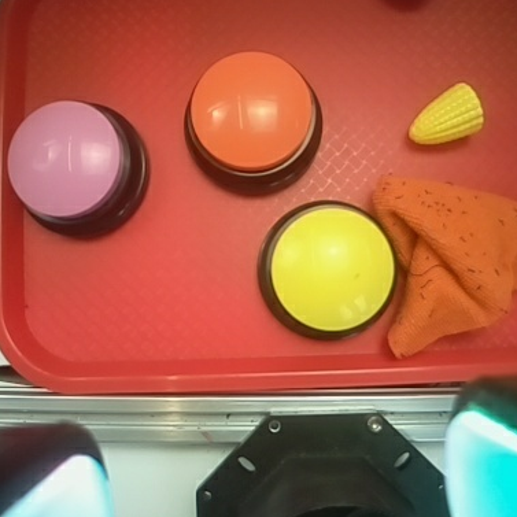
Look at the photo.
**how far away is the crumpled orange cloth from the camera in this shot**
25.4cm

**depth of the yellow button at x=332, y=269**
25.9cm

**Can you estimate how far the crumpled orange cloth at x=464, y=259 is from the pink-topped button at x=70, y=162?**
23.3cm

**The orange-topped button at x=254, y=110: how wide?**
7.6cm

